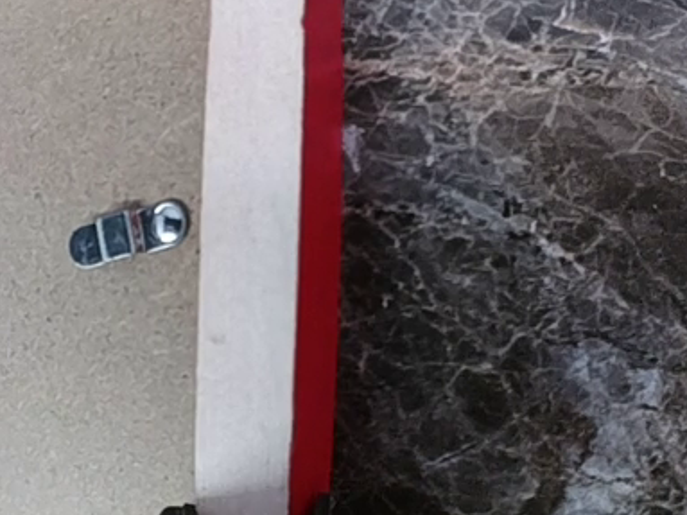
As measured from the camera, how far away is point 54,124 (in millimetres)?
114

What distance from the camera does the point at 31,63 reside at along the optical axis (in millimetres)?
116

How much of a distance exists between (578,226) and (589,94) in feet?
0.070

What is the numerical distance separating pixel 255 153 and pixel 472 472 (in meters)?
0.062

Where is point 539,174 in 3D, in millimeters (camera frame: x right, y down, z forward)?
(31, -13, 95)

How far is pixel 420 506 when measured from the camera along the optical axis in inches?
3.91

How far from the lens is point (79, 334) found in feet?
0.362

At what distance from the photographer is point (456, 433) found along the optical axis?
0.321 feet

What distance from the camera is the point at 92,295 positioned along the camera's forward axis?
0.360 feet

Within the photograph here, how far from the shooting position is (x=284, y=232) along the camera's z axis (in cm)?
8.7

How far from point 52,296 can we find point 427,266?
0.073 m

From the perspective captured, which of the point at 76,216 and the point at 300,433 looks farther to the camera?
the point at 76,216

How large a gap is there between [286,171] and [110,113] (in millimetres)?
45

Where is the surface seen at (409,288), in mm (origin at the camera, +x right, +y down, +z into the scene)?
(11, 5, 101)

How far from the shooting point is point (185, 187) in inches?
4.08

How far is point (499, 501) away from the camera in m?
0.095

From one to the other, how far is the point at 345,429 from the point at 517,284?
38 mm

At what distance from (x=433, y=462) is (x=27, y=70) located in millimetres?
113

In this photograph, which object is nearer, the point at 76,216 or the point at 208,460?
the point at 208,460

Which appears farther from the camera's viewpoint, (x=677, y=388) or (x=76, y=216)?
(x=76, y=216)

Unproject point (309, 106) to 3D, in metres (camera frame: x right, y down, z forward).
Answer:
(-0.005, -0.022, 0.090)
